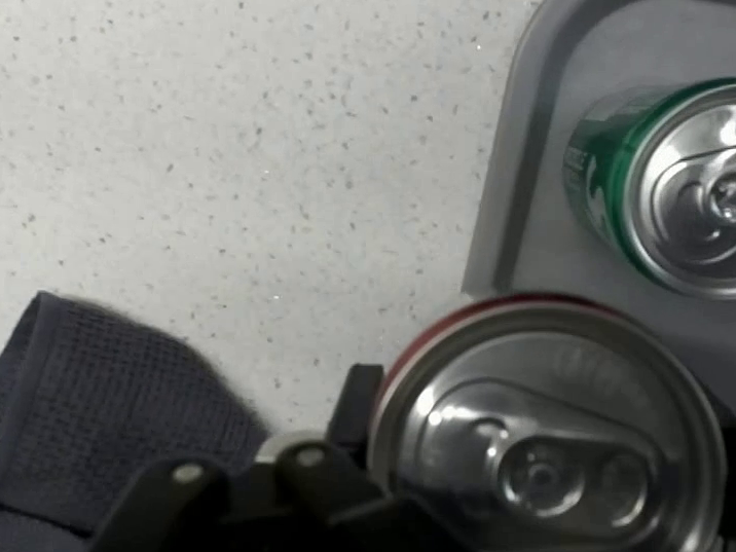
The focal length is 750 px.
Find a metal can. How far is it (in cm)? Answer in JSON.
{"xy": [706, 163], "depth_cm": 18.9}
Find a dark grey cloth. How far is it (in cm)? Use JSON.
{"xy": [99, 400], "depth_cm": 30.8}
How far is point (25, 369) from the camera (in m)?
0.309
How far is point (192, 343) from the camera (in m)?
0.325
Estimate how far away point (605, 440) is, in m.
0.124
